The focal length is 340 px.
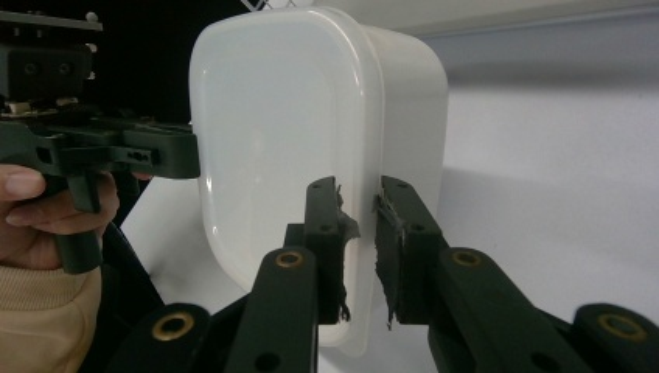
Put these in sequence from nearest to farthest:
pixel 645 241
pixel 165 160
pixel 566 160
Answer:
pixel 645 241
pixel 566 160
pixel 165 160

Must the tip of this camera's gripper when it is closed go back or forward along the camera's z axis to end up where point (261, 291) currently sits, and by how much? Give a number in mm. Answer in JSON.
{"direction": "back", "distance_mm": 53}

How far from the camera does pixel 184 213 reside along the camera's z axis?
372mm

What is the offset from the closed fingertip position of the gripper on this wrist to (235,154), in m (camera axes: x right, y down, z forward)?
(-0.056, -0.023, 0.059)

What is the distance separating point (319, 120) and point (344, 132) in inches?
0.70

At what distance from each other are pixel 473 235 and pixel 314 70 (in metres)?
0.12

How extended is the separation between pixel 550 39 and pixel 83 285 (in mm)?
365

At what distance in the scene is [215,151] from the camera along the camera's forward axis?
18.2 centimetres

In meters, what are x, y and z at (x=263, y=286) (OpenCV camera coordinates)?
(-0.012, 0.018, 0.061)

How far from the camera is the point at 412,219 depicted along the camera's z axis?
0.08 metres

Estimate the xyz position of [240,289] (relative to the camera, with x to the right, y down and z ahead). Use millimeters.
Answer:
(-69, 80, 261)

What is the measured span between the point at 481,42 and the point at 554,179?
0.11 m

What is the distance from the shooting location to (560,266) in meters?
0.14

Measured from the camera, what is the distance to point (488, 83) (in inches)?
7.90

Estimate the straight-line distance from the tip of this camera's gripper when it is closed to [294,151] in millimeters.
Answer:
39

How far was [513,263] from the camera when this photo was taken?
152 mm

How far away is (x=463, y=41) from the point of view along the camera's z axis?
0.745ft

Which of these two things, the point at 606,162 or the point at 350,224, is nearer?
the point at 350,224

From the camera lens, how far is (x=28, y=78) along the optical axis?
0.18 metres

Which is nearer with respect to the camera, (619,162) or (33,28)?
(619,162)

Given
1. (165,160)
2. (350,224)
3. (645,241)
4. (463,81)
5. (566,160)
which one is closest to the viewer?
(350,224)

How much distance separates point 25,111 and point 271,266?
212mm

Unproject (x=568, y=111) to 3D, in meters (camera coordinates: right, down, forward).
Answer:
(0.118, -0.037, 0.165)

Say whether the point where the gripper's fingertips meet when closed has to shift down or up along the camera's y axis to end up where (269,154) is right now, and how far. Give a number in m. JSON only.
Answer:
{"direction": "up", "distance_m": 0.021}

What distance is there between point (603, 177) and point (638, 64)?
5.9 cm

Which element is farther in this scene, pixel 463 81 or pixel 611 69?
pixel 463 81

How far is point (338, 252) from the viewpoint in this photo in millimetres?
74
